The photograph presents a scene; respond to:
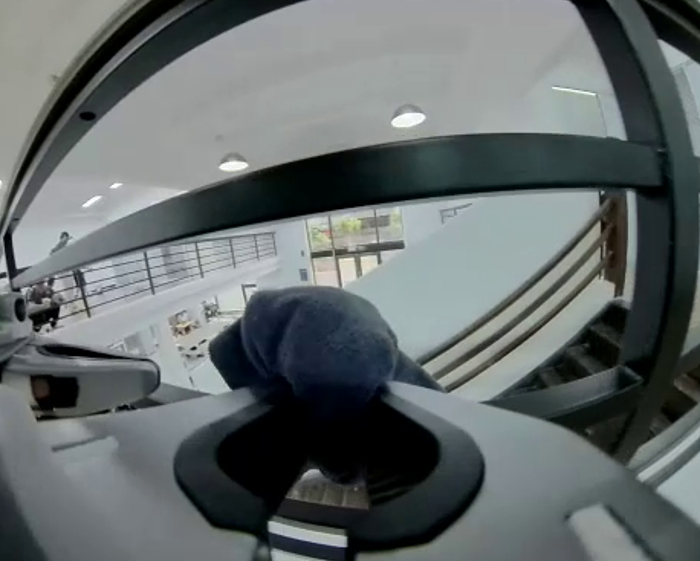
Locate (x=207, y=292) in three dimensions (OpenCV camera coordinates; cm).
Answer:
(-314.3, 31.0, 456.0)

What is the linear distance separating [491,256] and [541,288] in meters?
0.483

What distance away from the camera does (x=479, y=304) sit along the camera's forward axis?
5.094ft

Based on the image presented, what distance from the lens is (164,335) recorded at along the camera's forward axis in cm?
345.6

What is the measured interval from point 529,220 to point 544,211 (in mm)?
149

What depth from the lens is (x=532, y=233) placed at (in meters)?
1.386

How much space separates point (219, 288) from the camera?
4.968m

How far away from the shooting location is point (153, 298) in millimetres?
3251

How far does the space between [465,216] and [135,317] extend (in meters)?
4.509

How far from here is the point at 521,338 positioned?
1536 mm

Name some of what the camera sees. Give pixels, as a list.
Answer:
- cloth (311, 337)

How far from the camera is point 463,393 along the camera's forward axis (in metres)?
1.694

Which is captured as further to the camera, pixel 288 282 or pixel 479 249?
pixel 288 282

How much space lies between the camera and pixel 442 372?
1.697 m

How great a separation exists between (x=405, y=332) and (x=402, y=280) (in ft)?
1.302

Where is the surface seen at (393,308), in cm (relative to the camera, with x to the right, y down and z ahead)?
(31.8, 20.2, 167.5)
